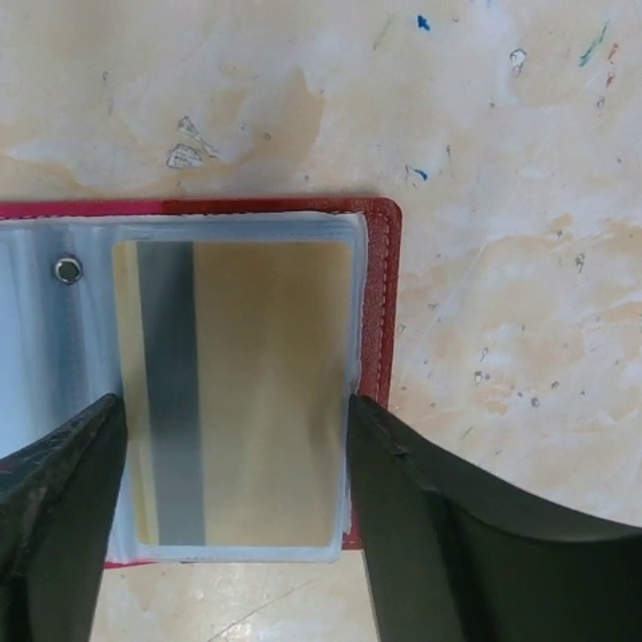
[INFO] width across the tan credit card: 56mm
